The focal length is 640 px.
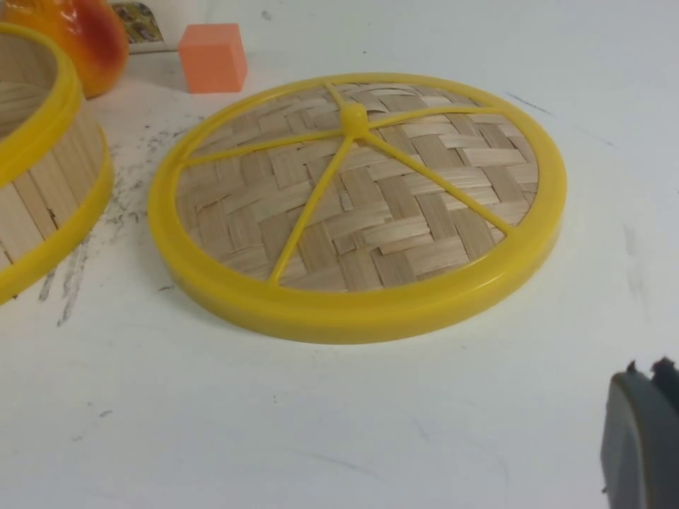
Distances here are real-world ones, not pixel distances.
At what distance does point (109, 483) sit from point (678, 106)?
1.262 ft

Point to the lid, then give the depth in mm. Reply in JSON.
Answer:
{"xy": [357, 213], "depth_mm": 313}

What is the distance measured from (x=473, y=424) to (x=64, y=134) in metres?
0.249

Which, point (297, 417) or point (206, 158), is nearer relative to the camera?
point (297, 417)

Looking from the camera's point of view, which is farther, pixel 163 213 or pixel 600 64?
pixel 600 64

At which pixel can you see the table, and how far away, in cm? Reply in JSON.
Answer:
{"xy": [674, 141], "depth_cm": 37.2}

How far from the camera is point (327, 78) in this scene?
1.442 feet

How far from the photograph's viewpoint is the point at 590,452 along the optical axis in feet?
0.768

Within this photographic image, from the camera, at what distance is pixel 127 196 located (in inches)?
15.28

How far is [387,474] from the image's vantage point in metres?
0.238

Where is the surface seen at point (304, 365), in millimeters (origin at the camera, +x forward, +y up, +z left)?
(280, -48, 15)

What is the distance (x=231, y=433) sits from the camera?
0.259 metres

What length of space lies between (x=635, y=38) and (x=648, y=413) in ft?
1.501

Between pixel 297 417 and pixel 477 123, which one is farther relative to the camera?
pixel 477 123

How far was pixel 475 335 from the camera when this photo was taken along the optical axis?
0.281 metres

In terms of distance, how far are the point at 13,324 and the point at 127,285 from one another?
0.177 ft

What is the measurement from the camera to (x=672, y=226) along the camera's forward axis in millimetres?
319

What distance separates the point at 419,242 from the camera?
0.980 ft

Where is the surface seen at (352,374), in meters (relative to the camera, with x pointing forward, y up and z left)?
(0.273, -0.051, -0.006)
